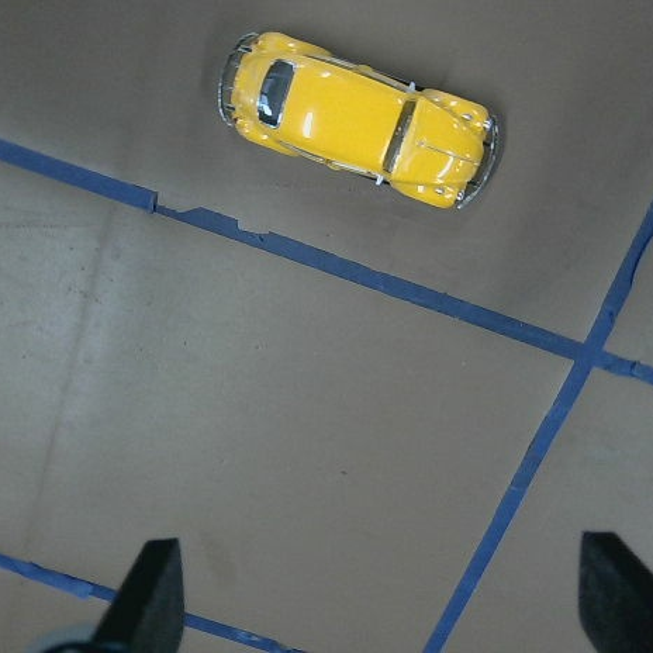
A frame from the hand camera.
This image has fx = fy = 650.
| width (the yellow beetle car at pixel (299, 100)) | 4.2 centimetres |
